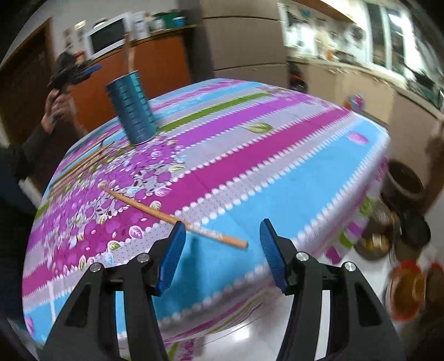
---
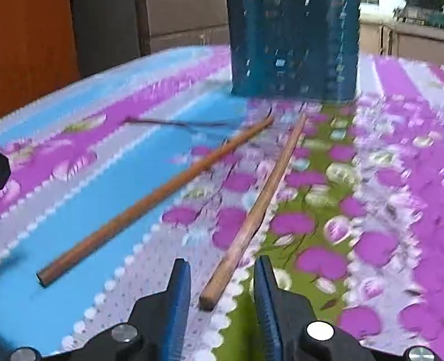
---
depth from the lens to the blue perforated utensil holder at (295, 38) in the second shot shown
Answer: 323 millimetres
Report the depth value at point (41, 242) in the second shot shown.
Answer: 172 millimetres
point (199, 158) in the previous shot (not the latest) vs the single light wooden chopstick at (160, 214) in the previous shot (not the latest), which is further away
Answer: Point (199, 158) in the previous shot (not the latest)
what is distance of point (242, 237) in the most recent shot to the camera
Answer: 161 millimetres
